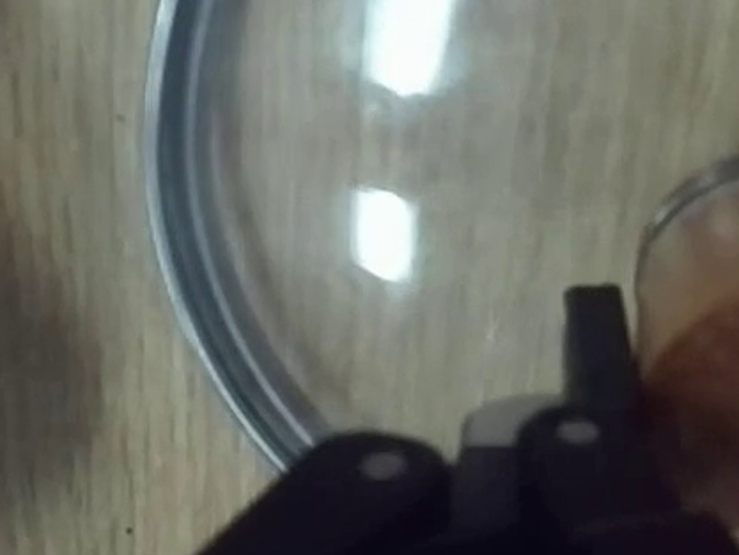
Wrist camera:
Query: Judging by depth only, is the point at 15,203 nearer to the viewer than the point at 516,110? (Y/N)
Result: N.
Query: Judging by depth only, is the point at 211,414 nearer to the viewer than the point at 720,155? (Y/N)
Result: N.
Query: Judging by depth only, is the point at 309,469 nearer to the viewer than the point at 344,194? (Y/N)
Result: Y.
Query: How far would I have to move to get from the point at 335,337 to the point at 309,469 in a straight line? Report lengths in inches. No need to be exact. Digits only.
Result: 4
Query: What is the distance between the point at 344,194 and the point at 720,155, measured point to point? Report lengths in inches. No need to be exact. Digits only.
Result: 2
